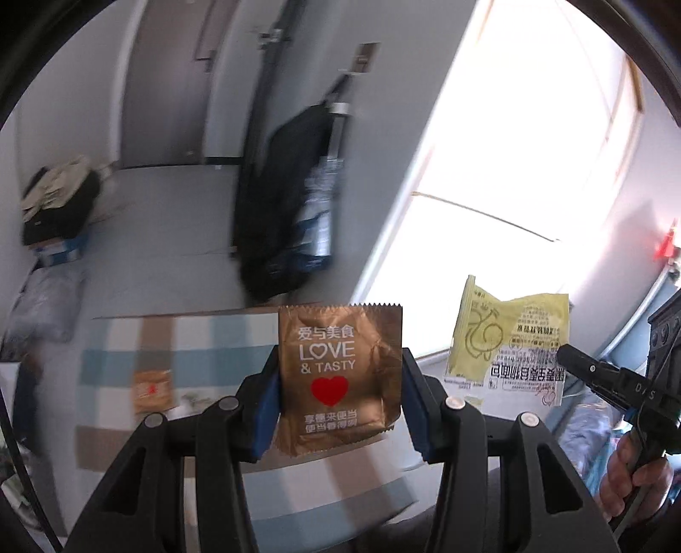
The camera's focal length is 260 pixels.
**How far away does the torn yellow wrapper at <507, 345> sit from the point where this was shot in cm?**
17.5 centimetres

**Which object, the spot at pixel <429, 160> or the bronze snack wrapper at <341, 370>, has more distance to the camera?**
the spot at pixel <429, 160>

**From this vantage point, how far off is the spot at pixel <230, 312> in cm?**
41.8 centimetres

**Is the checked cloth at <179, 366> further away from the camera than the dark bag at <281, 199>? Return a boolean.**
false

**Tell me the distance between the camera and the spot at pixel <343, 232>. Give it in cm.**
49.3 centimetres

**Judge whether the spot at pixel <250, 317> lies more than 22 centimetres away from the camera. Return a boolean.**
true

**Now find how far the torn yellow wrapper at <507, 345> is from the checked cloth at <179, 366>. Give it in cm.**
39.9 centimetres

